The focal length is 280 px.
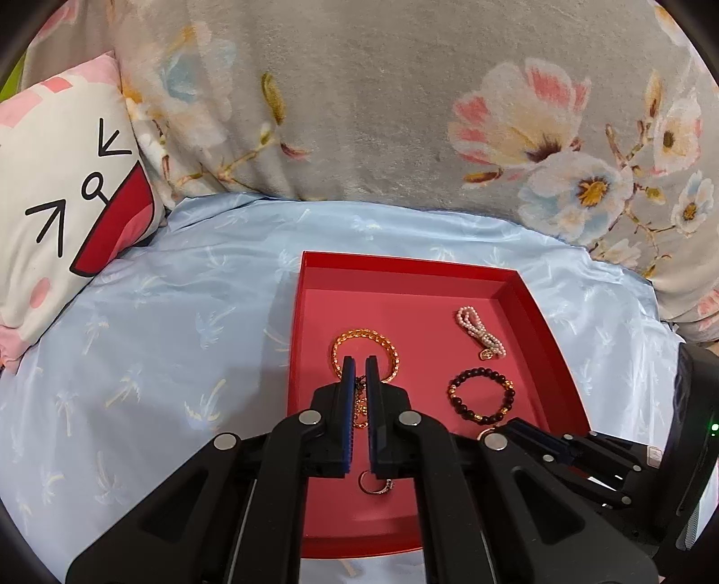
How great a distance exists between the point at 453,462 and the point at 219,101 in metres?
0.405

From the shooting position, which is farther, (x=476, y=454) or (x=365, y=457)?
(x=365, y=457)

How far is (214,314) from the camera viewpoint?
9.51 inches

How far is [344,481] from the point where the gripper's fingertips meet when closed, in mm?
105

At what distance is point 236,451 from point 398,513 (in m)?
0.155

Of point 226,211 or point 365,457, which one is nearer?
point 365,457

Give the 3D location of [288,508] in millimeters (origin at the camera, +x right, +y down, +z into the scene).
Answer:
(-15, 47, 44)

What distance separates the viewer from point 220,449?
0.200 feet

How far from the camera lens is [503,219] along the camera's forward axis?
378 millimetres

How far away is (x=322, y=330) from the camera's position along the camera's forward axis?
251mm

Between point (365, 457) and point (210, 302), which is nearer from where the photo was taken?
point (365, 457)

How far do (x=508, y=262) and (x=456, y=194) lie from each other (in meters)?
0.123

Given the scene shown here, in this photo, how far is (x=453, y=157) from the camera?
0.318 meters

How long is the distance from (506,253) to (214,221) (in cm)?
39.9

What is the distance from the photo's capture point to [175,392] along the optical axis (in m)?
0.181

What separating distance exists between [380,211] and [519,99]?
0.243 m

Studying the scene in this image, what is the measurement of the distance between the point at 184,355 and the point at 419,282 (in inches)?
9.63

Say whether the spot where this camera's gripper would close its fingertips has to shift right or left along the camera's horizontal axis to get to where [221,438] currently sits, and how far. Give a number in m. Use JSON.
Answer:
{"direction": "left", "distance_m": 0.040}

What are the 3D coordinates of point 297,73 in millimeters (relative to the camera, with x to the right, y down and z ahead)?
(-71, -248, 237)

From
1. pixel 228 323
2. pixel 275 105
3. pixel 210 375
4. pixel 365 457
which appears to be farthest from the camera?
pixel 275 105

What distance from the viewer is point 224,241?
289 millimetres

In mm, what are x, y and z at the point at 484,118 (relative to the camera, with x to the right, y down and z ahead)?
(151, -210, 263)

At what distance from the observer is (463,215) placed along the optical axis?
1.238 feet

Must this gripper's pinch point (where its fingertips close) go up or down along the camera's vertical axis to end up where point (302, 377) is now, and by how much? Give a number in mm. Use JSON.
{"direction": "down", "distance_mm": 35}

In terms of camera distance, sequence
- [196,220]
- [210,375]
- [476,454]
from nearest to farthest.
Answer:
1. [476,454]
2. [210,375]
3. [196,220]

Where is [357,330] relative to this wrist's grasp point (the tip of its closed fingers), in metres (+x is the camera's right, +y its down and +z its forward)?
(-0.002, 0.001, 0.121)

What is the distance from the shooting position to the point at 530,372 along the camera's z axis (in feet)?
0.809
